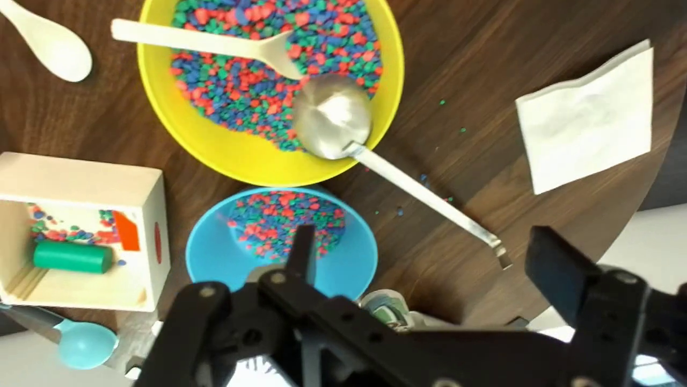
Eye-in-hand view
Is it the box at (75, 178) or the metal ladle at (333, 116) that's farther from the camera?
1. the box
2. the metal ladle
1
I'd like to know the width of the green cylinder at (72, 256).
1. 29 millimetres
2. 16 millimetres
1
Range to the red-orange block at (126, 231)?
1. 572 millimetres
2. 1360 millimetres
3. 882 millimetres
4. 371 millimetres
4
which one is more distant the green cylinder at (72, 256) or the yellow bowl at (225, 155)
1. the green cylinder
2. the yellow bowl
1
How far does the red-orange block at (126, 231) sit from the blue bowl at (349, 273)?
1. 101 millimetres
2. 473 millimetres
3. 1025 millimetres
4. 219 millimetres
4
